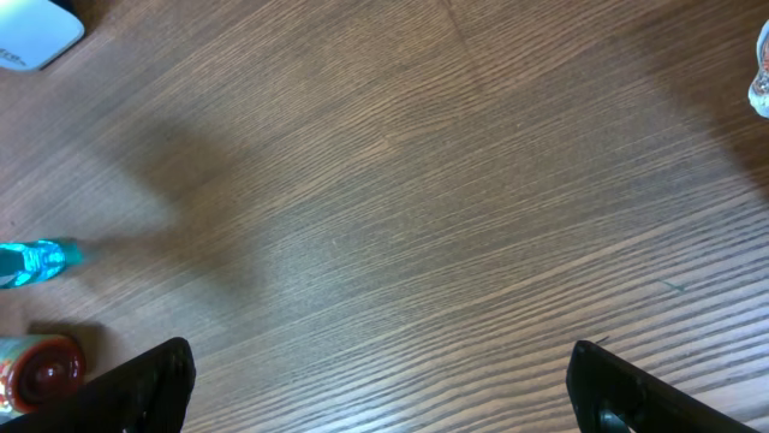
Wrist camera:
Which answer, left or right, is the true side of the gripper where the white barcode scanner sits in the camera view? Left
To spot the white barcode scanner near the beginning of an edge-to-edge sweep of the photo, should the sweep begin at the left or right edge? Left
